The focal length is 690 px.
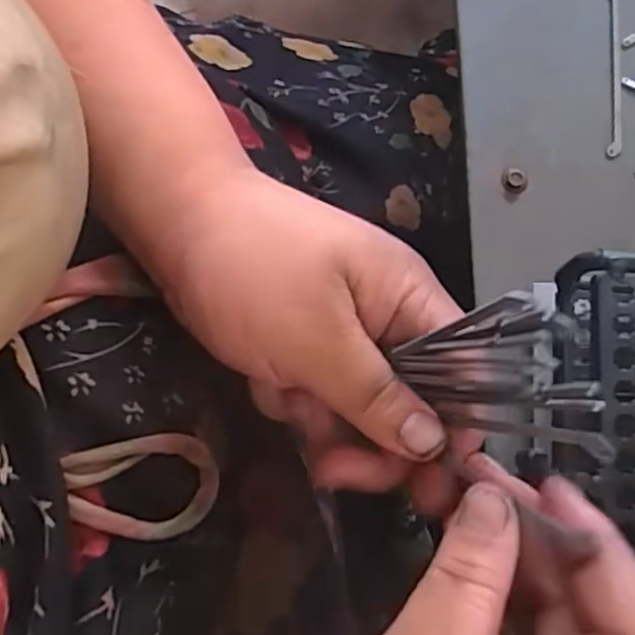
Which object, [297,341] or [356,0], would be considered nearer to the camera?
[297,341]

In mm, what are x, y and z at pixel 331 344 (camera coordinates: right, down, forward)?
(4, 8, 209)

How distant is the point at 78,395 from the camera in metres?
0.224

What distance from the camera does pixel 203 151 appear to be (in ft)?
0.728

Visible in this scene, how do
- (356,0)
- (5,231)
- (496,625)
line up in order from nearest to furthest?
(5,231) → (496,625) → (356,0)

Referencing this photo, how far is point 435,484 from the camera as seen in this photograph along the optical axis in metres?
0.226

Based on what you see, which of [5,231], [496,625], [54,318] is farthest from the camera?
[54,318]

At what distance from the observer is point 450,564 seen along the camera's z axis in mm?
190

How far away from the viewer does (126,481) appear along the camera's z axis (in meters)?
0.234

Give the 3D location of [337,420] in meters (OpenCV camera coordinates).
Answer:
(0.007, 0.035, 0.241)

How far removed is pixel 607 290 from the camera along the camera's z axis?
251 millimetres

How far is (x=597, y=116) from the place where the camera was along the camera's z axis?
0.346 m

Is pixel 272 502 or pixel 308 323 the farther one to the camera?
pixel 272 502

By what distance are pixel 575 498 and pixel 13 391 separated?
162 mm

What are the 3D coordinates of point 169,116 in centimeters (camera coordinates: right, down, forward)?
(-4.8, -6.6, 22.3)

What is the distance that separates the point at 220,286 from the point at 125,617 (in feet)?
0.350

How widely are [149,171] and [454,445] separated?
13.1 centimetres

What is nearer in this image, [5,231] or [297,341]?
[5,231]

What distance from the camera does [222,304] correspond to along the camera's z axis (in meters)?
0.215

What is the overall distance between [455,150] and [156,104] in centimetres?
25.1

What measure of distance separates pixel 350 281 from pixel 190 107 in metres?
0.081

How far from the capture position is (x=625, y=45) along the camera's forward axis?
1.151 ft

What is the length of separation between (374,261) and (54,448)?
112 mm
